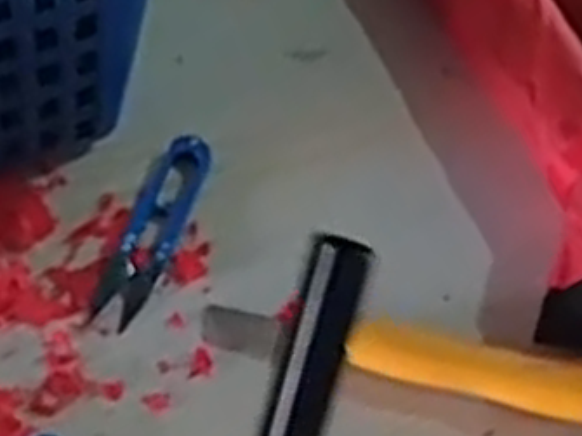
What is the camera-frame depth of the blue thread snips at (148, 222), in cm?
61.5
